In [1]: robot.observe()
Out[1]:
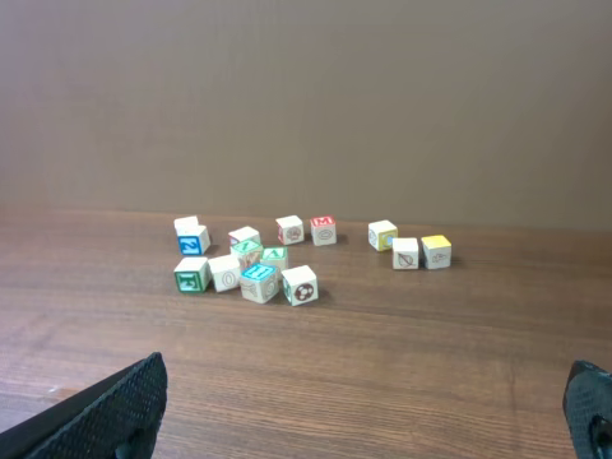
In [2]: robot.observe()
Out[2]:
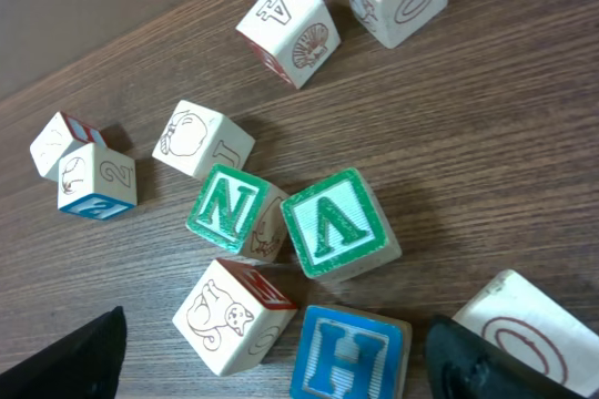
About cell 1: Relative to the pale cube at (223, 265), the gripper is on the right.
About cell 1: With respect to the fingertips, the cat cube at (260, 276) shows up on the left side of the frame.
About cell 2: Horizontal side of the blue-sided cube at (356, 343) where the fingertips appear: left
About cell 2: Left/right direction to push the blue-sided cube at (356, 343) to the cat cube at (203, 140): left.
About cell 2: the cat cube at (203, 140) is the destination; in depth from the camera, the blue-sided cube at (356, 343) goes farther
